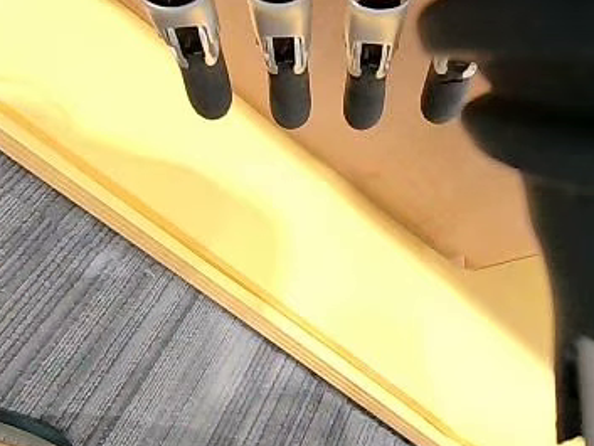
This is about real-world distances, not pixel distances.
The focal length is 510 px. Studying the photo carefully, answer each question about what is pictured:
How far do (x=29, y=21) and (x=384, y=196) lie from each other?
0.324 m

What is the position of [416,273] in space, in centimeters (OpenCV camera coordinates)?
(11.7, 4.9, 49.0)

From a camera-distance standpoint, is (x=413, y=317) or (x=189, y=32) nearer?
(x=189, y=32)

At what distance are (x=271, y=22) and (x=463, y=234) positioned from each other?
372 mm

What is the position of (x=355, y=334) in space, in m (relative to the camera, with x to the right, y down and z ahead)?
(0.053, 0.097, 0.450)

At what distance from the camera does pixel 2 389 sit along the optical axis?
0.501 metres

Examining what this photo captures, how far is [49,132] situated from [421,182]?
0.296 metres

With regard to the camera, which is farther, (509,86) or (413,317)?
(413,317)

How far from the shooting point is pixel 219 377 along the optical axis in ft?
1.921

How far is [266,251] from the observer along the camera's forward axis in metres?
0.436

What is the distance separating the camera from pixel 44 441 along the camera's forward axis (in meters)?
0.505

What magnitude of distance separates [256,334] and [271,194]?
0.749 ft

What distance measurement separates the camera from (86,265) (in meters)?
0.553

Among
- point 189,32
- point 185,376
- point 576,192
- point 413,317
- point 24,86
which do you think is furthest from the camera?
point 185,376

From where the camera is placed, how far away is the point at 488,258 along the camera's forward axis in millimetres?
481

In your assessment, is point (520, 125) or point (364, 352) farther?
point (364, 352)

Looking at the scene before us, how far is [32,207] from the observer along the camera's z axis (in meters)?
0.543

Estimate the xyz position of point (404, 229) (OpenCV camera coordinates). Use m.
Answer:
(0.108, 0.007, 0.496)

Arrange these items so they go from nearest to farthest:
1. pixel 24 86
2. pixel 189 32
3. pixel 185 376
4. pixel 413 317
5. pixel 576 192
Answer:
pixel 576 192
pixel 189 32
pixel 24 86
pixel 413 317
pixel 185 376

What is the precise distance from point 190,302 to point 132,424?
132 mm

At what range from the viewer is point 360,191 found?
0.484m

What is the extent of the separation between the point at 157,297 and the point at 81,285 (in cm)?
7.6

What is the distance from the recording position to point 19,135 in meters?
0.384
